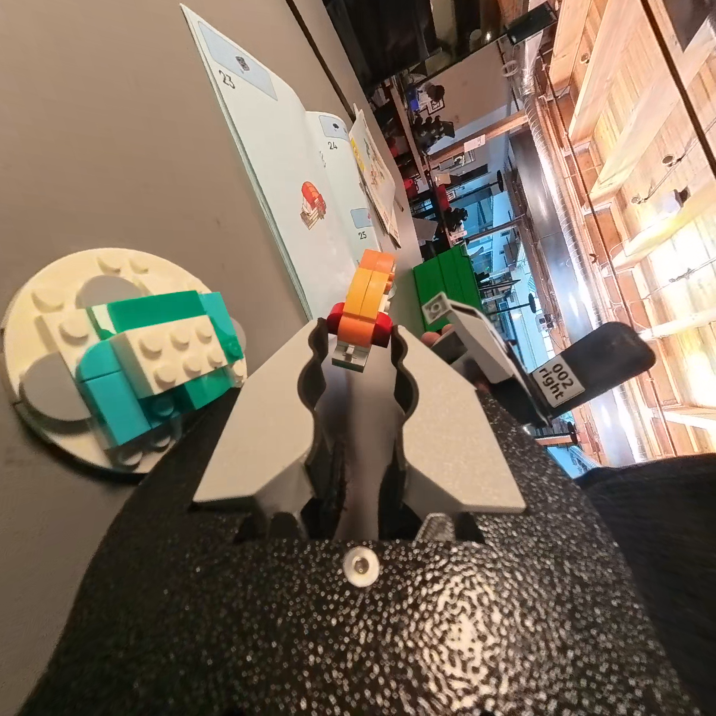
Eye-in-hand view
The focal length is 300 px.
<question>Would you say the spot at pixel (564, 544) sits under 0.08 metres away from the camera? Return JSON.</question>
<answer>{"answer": true}</answer>
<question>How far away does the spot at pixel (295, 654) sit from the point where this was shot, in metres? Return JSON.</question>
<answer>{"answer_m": 0.041}</answer>
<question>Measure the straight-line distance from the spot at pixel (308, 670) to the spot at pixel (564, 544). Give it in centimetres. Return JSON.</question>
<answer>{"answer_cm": 4.9}</answer>
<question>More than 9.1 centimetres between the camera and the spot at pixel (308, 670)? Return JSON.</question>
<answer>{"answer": false}</answer>
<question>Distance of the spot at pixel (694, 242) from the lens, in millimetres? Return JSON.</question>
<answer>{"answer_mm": 3691}</answer>
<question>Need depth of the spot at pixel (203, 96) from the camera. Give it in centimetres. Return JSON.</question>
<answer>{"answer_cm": 13.8}</answer>
